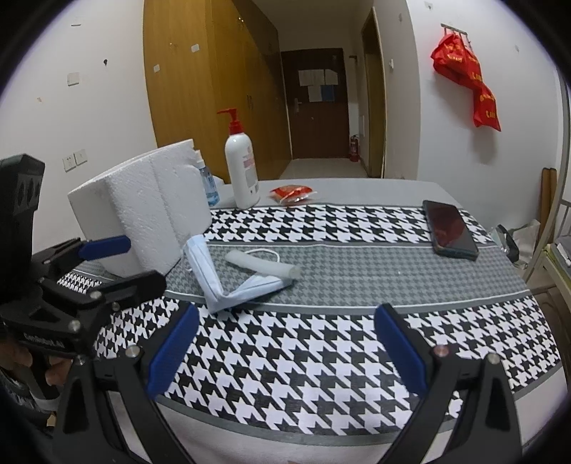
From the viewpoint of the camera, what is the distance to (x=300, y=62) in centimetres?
274.1

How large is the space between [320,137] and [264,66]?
5.664ft

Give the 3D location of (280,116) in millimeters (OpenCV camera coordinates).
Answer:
(-87, -1919, 2945)

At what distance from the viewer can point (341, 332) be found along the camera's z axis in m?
0.18

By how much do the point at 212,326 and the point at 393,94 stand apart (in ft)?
6.23

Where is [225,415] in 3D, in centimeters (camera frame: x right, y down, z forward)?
(-4.8, 13.6, 12.6)

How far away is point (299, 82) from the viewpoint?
2.97m

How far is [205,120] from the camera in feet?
4.15

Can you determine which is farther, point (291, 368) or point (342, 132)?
point (342, 132)

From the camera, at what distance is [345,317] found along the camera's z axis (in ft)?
0.65

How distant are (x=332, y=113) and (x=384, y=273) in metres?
3.77

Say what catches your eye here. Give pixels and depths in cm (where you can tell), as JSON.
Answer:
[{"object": "white pump bottle", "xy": [243, 167], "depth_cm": 38.2}, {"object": "tabletop", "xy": [357, 187], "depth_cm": 46.1}, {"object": "red packet", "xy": [292, 192], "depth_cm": 40.6}, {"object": "pale foam tube", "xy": [262, 267], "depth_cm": 25.1}, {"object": "small blue spray bottle", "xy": [208, 183]}, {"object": "dark phone", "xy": [449, 228], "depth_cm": 27.6}]

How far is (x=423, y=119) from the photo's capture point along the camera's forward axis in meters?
0.92

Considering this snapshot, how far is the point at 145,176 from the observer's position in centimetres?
22.4

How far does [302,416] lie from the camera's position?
0.12 metres

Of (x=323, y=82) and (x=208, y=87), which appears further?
(x=323, y=82)

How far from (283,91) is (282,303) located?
151.81 inches

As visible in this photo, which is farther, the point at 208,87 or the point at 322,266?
the point at 208,87
